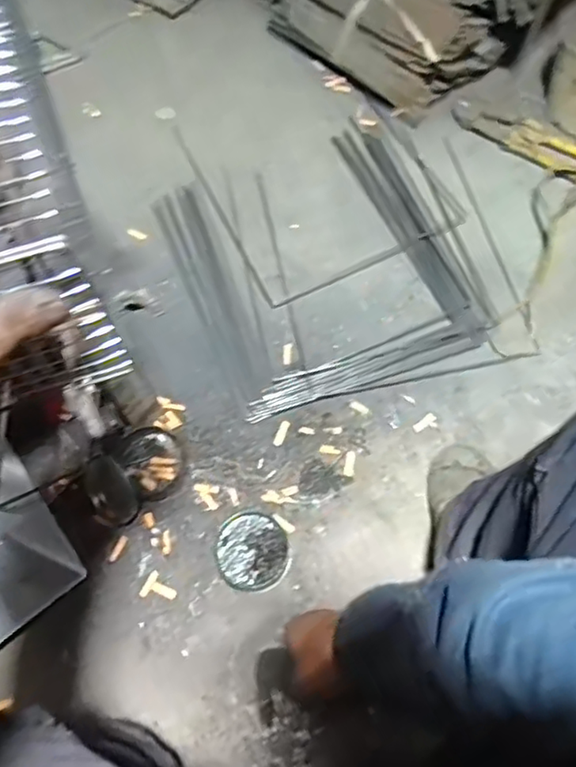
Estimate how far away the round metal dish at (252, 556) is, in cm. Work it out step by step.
Edge pixels: (252, 510), (252, 592)
Actual size ≈ 10.8 cm
Size in pixels = 592 - 510 = 82 px
Focal length ≈ 610 px
Depth = focal length · actual size / size in pixels = 610 · 10.8 / 82 = 80.3 cm
